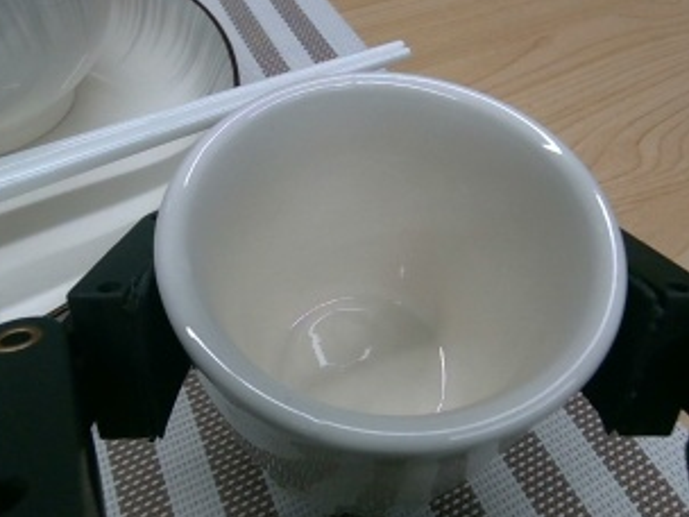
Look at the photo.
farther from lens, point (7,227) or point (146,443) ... Point (7,227).
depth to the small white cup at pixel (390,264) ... 12.3 centimeters.
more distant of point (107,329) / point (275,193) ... Point (275,193).
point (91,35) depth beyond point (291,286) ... 3.1 centimeters.
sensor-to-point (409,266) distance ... 12.1 centimeters.
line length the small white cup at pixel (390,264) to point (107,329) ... 6.9 centimeters.
